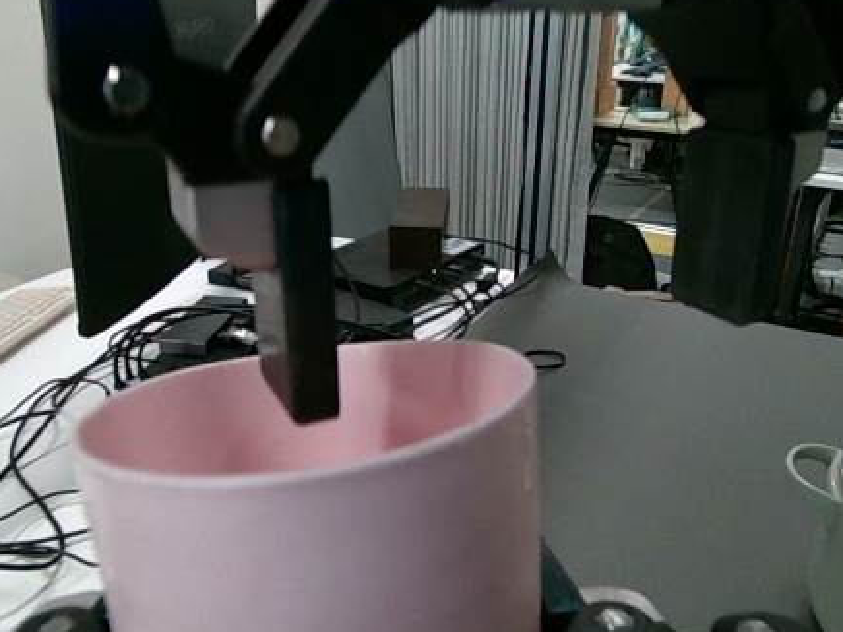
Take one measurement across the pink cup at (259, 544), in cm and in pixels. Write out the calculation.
True size ≈ 5.6 cm
Opposite edges: (97, 544), (537, 544)
Size in the image = 537 - 97 = 440 px
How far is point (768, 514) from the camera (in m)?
0.691
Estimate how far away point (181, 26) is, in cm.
83.9
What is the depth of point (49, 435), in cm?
82.9
